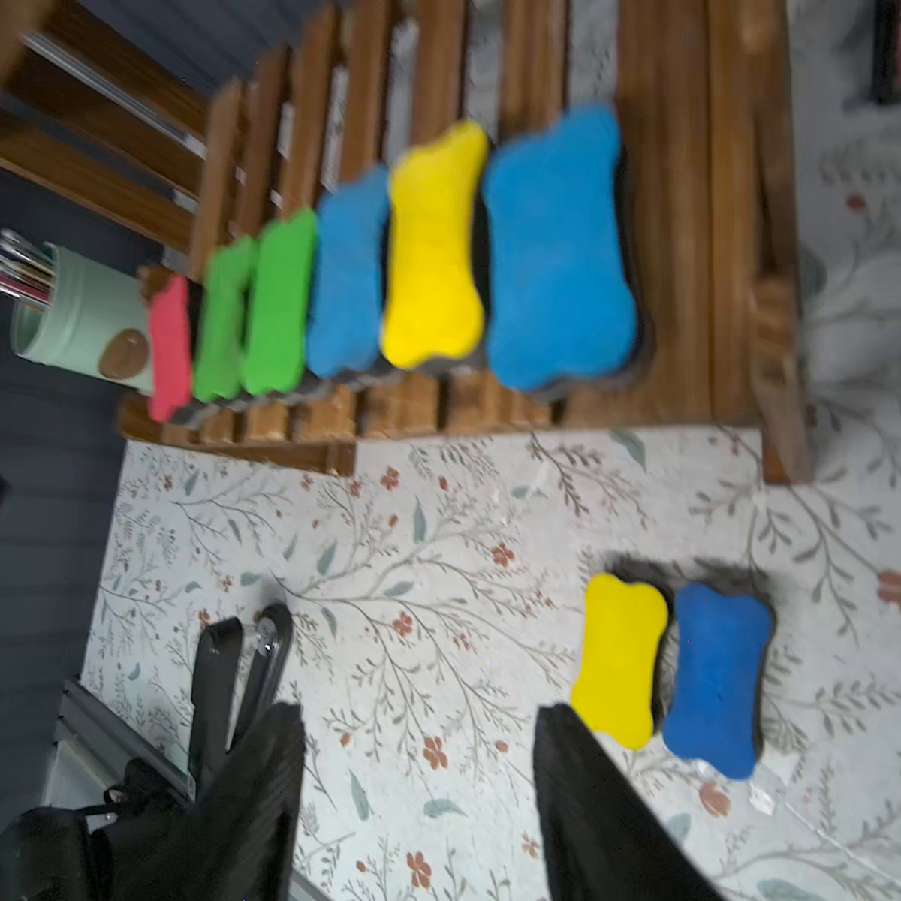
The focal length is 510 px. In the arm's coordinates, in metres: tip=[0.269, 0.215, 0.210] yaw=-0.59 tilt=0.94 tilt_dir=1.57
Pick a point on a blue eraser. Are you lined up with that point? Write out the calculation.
Blue eraser: pixel (727, 627)
Spot straight below the gripper: (663, 650)
Error right in the image ≈ 0.029 m
Error up in the image ≈ 0.011 m
Image right, in the arm's axes = (cos(yaw), sin(yaw)) = (cos(-0.59), sin(-0.59)) = (0.831, -0.556)
Image up, in the arm's axes = (-sin(yaw), cos(yaw)) = (0.556, 0.831)
Move = error right × image right + error up × image up = 0.029 × (0.831, -0.556) + 0.011 × (0.556, 0.831) = (0.030, -0.007) m
Goal = tip + move = (0.269, 0.215) + (0.030, -0.007) = (0.299, 0.208) m
Distance to move = √(0.030² + (-0.007)²) = 0.031 m
Lined up (within 0.02 m)? 0.031 ≥ 0.02, so no
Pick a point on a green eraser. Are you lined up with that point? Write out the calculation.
Green eraser: pixel (272, 367)
Spot straight below the gripper: (663, 650)
Error right in the image ≈ -0.098 m
Error up in the image ≈ 0.104 m
Image right, in the arm's axes = (cos(yaw), sin(yaw)) = (cos(-0.59), sin(-0.59)) = (0.831, -0.556)
Image up, in the arm's axes = (-sin(yaw), cos(yaw)) = (0.556, 0.831)
Move = error right × image right + error up × image up = -0.098 × (0.831, -0.556) + 0.104 × (0.556, 0.831) = (-0.024, 0.141) m
Goal = tip + move = (0.269, 0.215) + (-0.024, 0.141) = (0.245, 0.356) m
Distance to move = √((-0.024)² + 0.141²) = 0.143 m
Lined up (within 0.02 m)? 0.143 ≥ 0.02, so no
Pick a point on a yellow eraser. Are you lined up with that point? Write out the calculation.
Yellow eraser: pixel (613, 686)
Spot straight below the gripper: (663, 650)
Error right in the image ≈ -0.024 m
Error up in the image ≈ -0.017 m
Image right, in the arm's axes = (cos(yaw), sin(yaw)) = (cos(-0.59), sin(-0.59)) = (0.831, -0.556)
Image up, in the arm's axes = (-sin(yaw), cos(yaw)) = (0.556, 0.831)
Move = error right × image right + error up × image up = -0.024 × (0.831, -0.556) + (-0.017) × (0.556, 0.831) = (-0.029, -0.001) m
Goal = tip + move = (0.269, 0.215) + (-0.029, -0.001) = (0.240, 0.214) m
Distance to move = √((-0.029)² + (-0.001)²) = 0.029 m
Lined up (within 0.02 m)? 0.029 ≥ 0.02, so no
